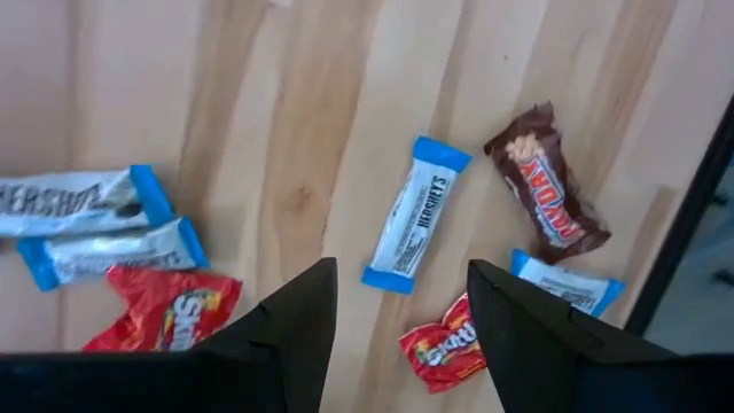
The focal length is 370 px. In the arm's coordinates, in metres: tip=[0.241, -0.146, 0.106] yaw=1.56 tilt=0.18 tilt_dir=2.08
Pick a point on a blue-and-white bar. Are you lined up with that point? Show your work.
Blue-and-white bar: at (415, 215)
Where the gripper would land: (357, 193)
Offset right in the image ≈ 0.032 m
Offset up in the image ≈ -0.012 m
Image right, in the arm's axes = (cos(yaw), sin(yaw)) = (cos(1.56), sin(1.56)) = (0.011, 1.000)
Image up, in the arm's axes = (-sin(yaw), cos(yaw)) = (-1.000, 0.011)
Move = offset right × image right + offset up × image up = 0.032 × (0.011, 1.000) + (-0.012) × (-1.000, 0.011) = (0.012, 0.032) m
New position = tip + move = (0.241, -0.146) + (0.012, 0.032) = (0.253, -0.114) m
Length of the move = √(0.012² + 0.032²) = 0.034 m
Lined up (within 0.02 m)? 0.034 ≥ 0.02, so no
